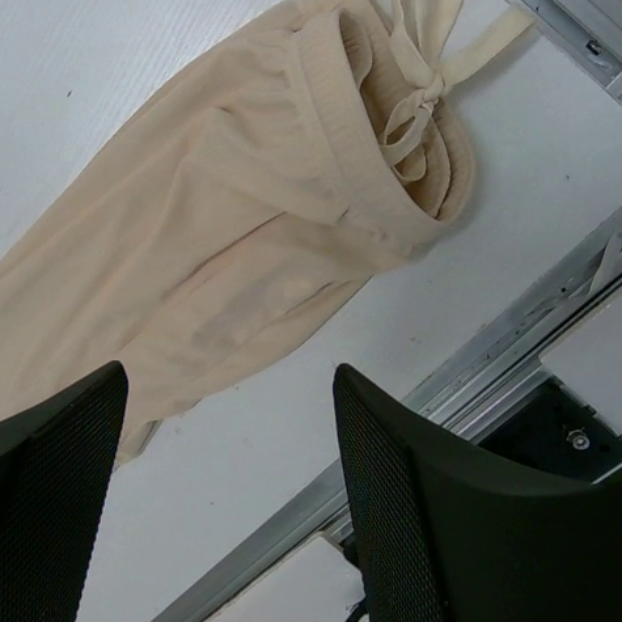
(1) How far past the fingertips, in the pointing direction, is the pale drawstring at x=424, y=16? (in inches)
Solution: About 8.6 inches along the axis.
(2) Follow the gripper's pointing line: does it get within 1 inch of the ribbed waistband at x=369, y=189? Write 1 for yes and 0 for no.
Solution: 0
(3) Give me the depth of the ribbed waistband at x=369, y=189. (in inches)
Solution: Roughly 9.5 inches.
